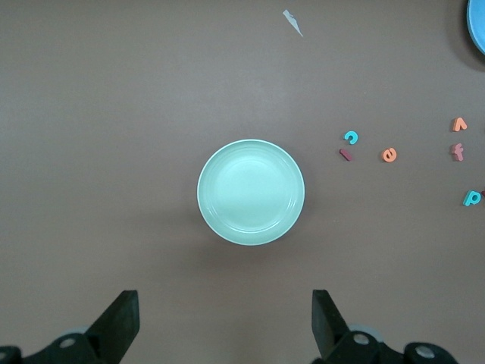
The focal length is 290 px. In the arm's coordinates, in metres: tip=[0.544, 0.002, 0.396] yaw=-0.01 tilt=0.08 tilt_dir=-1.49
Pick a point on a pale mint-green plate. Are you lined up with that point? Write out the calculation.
Pale mint-green plate: at (251, 186)
Where the gripper would land: (237, 183)
Error right in the image ~ 0.026 m
Error up in the image ~ -0.007 m
Image right, in the arm's axes = (cos(yaw), sin(yaw)) = (cos(-0.01), sin(-0.01)) = (1.000, -0.010)
Image up, in the arm's axes = (-sin(yaw), cos(yaw)) = (0.010, 1.000)
Move = error right * image right + error up * image up = 0.026 * (1.000, -0.010) + (-0.007) * (0.010, 1.000) = (0.026, -0.007) m
Target = tip + move = (0.544, 0.002) + (0.026, -0.007) = (0.570, -0.005) m
Distance to move = sqrt(0.026**2 + (-0.007)**2) = 0.027 m
Lined up (within 0.02 m)? 0.027 >= 0.02, so no
